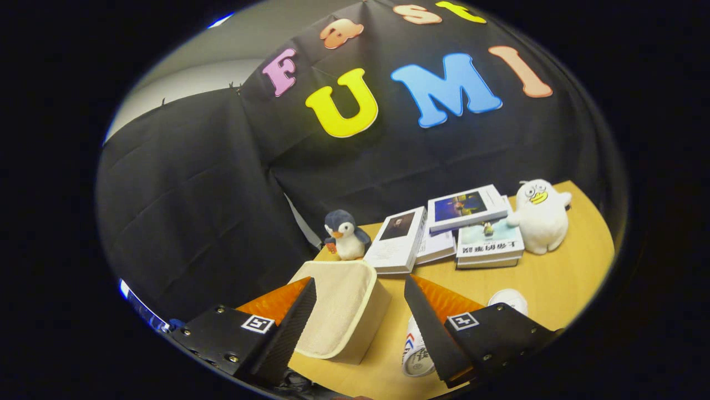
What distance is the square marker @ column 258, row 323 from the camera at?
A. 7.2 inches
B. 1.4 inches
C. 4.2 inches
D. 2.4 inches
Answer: D.
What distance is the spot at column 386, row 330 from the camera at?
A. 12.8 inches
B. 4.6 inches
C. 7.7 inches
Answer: A.
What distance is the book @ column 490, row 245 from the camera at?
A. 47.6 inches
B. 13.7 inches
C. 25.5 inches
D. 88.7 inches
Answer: B.
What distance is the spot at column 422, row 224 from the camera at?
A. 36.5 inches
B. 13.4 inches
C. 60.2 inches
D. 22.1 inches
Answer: D.
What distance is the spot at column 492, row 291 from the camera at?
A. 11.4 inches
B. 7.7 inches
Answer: A.
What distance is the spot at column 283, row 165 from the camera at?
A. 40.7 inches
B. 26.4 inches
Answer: A.
